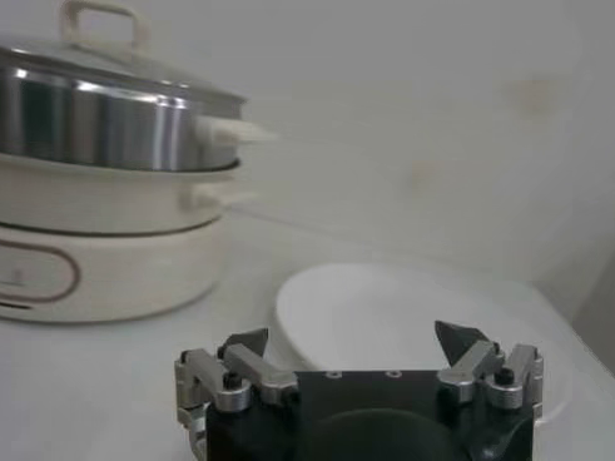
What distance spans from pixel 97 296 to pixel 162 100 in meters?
0.181

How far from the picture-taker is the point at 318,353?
1.247 feet

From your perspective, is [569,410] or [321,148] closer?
[569,410]

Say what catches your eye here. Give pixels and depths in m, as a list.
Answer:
- plate (370, 313): 0.500 m
- steamer (56, 163): 0.326 m

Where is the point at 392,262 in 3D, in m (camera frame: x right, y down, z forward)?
(0.150, 0.056, 0.716)

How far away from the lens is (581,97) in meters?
0.677

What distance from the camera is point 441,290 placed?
0.584 meters

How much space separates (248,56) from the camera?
0.767m

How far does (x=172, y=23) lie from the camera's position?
0.779 meters

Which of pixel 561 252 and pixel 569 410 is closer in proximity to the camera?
pixel 569 410

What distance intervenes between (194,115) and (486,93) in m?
0.548

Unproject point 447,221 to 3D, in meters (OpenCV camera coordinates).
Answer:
(0.263, -0.018, 0.757)

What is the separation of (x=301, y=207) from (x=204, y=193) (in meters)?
0.418

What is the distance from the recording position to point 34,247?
350 millimetres

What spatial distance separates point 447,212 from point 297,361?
18.91 inches

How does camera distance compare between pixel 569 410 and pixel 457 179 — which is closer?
pixel 569 410

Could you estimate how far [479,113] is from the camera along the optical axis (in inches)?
28.02

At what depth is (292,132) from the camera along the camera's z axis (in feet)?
2.551
